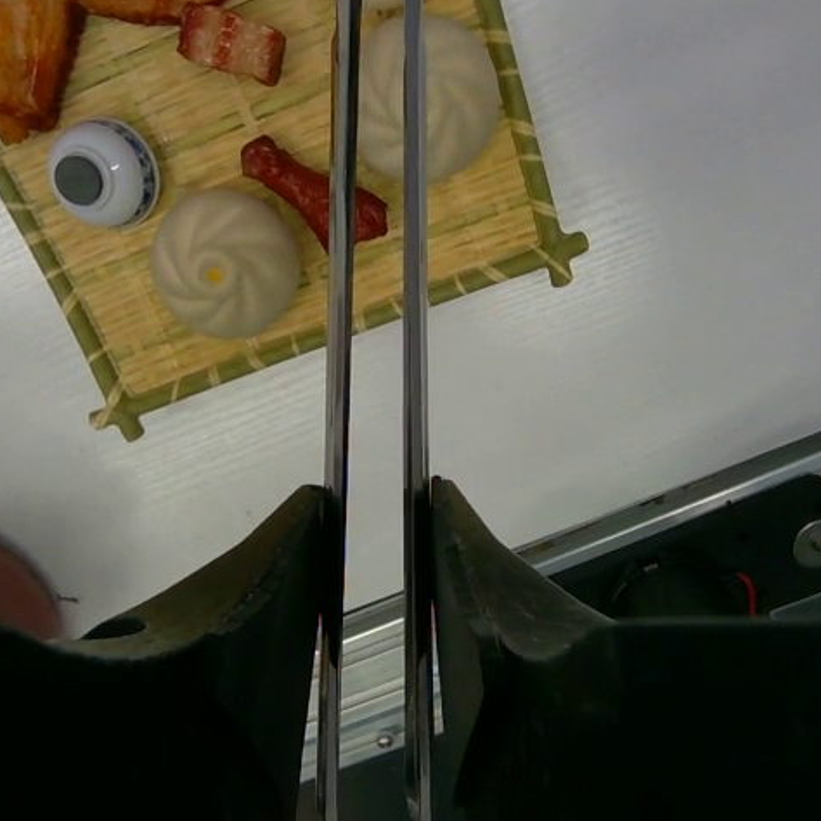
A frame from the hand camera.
How far should you strafe to line up with the fried wing seen at (x=19, y=33) in centimetres? Answer in JSON. Use signs: + is left. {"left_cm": 12.7}
How far in front of the end effector tip, along its axis, is the fried wing seen at (x=19, y=33) in centimetres? Answer in JSON. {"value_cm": 17.1}
